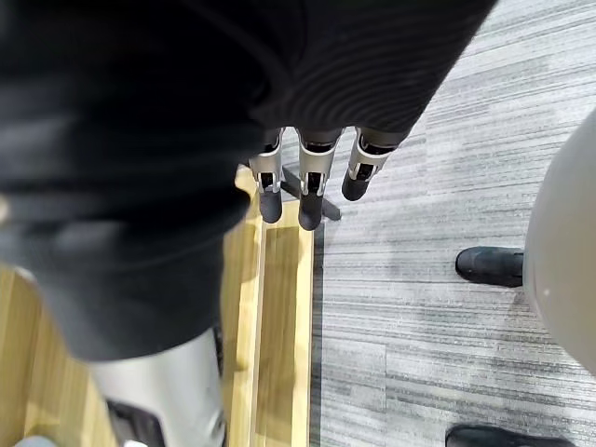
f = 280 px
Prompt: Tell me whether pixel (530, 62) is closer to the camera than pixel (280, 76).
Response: No

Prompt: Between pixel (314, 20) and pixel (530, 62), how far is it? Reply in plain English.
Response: Best guess: 28.4 in.

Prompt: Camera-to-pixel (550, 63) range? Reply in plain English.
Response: Roughly 20.0 in from the viewpoint.

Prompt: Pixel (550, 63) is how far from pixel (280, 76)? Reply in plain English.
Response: Best guess: 28.4 in.

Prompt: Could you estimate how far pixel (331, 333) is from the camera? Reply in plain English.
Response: About 25.1 in from the camera.

